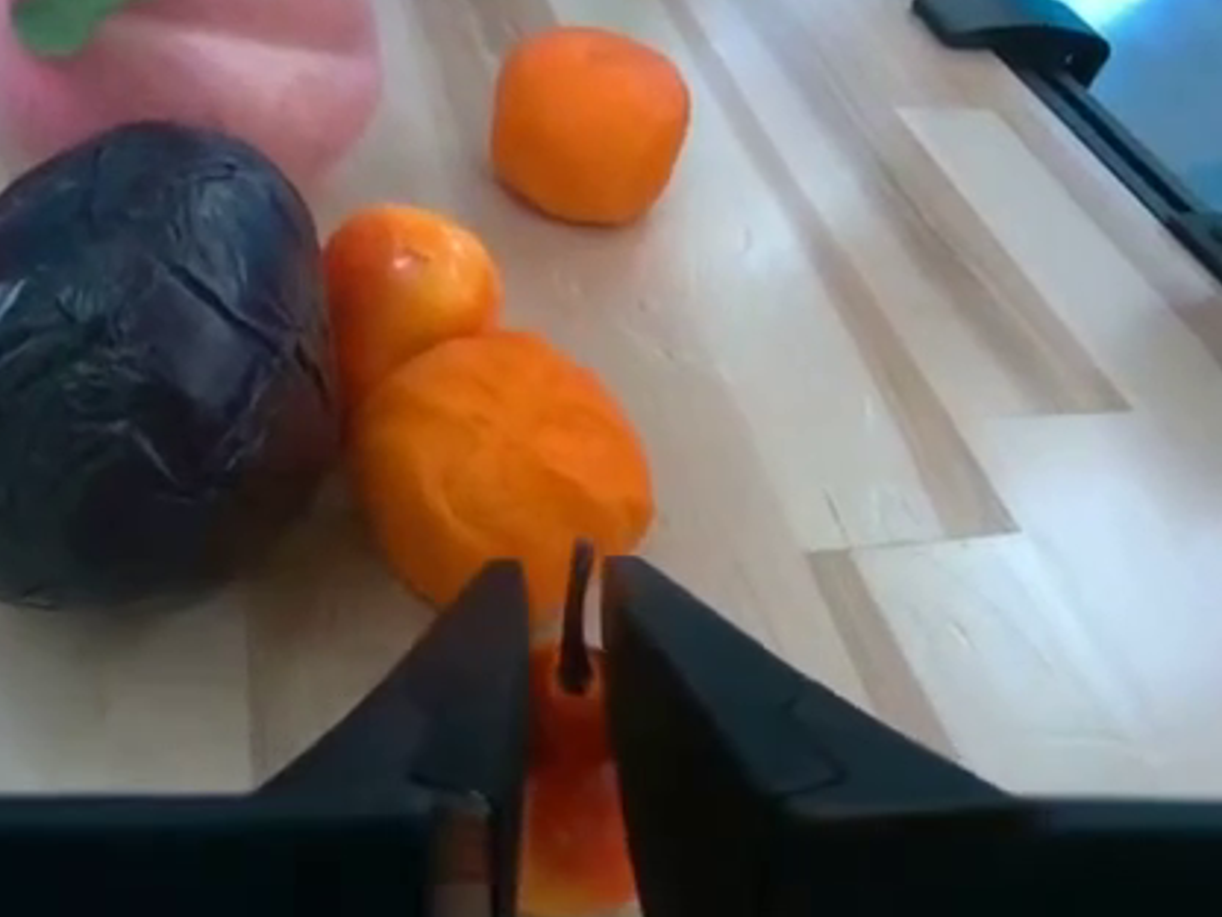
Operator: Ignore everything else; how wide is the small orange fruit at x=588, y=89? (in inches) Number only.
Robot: 1.6
